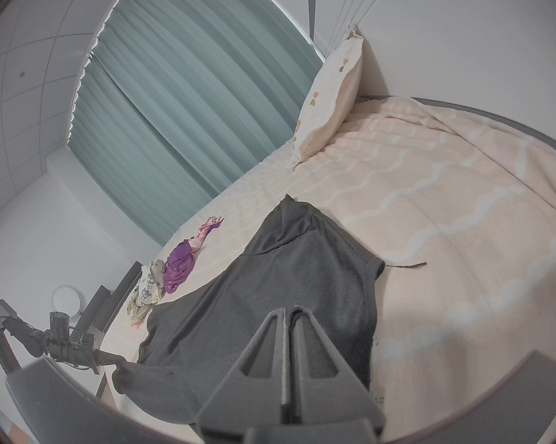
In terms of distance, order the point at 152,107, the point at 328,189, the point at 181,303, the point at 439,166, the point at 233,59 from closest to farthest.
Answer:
the point at 439,166 → the point at 328,189 → the point at 181,303 → the point at 233,59 → the point at 152,107

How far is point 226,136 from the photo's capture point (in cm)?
146.3

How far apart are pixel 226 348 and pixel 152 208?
8.284 feet

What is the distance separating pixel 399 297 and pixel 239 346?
0.590ft

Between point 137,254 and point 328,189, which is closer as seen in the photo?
point 328,189

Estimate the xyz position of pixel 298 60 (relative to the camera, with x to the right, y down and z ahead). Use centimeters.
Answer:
(14.4, -123.3, 103.9)

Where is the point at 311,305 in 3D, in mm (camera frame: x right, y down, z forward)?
(33, 83, 165)

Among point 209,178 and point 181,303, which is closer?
point 181,303

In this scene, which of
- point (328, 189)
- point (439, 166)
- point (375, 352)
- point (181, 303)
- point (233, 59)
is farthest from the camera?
point (233, 59)

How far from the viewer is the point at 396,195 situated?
19.1 centimetres

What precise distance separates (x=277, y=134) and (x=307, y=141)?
3.535 feet

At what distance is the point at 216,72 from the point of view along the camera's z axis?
1.123 metres

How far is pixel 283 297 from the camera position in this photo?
196 millimetres

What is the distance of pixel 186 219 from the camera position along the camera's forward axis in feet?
6.881

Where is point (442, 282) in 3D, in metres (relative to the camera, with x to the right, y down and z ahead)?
(0.124, 0.047, 0.098)

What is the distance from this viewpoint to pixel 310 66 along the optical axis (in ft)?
3.465

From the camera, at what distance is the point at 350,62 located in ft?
1.080

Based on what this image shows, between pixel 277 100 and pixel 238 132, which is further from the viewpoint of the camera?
pixel 238 132

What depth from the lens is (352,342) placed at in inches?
4.33

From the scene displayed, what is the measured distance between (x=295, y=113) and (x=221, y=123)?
25.87 inches

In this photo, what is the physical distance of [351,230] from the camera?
0.678ft

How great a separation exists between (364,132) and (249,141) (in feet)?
4.223

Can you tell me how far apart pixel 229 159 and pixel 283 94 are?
2.523 feet
